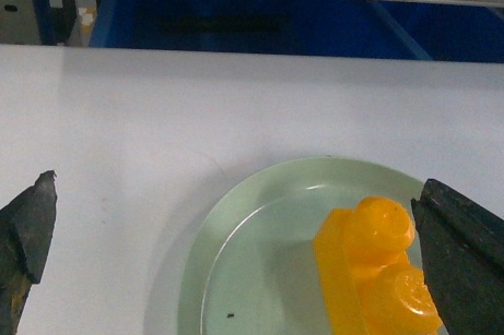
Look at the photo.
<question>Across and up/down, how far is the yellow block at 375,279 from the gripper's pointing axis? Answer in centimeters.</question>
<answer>right: 6.5 and down: 8.2</answer>
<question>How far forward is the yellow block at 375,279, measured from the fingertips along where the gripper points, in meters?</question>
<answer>0.041</answer>
